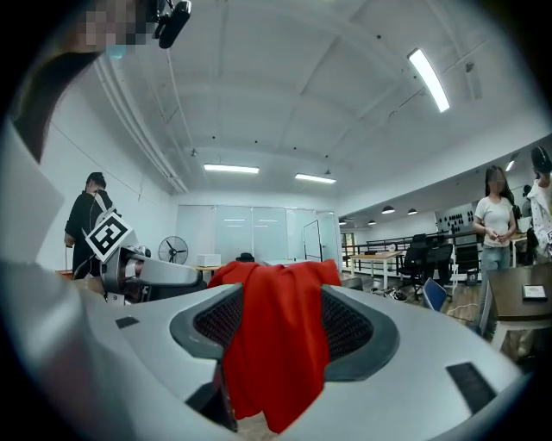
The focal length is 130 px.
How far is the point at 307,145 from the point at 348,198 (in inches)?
96.03

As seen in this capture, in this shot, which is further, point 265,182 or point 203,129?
point 265,182

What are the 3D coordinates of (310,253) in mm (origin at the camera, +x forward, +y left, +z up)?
(3632, -923, -953)

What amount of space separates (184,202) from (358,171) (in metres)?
5.64

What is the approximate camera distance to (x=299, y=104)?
206.6 centimetres

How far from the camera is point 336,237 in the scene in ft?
15.27

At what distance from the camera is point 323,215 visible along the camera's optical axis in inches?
184.74

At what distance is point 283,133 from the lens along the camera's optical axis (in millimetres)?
2825

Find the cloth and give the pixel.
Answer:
[280,362]

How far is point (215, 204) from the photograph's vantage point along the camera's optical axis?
3610 millimetres

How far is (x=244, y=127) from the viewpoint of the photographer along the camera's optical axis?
8.379 ft

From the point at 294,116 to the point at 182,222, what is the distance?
394.5cm

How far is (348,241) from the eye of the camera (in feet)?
21.78

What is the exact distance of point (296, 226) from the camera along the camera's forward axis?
4.26 m

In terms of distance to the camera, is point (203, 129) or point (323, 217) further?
point (323, 217)

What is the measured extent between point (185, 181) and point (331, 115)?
4.30 meters

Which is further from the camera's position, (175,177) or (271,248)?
(271,248)

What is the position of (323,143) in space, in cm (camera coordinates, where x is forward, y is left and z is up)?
(312.0, -124.1, 210.2)
